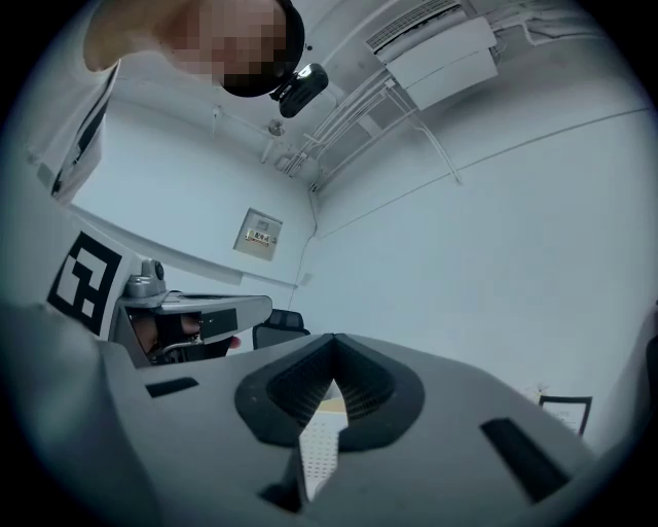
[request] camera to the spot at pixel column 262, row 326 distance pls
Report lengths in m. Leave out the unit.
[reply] 1.23
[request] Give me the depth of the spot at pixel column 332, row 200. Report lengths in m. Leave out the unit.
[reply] 2.05
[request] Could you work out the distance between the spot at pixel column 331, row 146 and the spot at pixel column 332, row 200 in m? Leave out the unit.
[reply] 0.70
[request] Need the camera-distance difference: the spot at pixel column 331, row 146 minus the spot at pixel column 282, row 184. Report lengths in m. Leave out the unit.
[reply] -0.29
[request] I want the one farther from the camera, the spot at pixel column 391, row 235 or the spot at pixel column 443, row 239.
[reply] spot at pixel column 391, row 235
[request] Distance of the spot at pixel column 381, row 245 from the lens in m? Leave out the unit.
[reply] 1.18
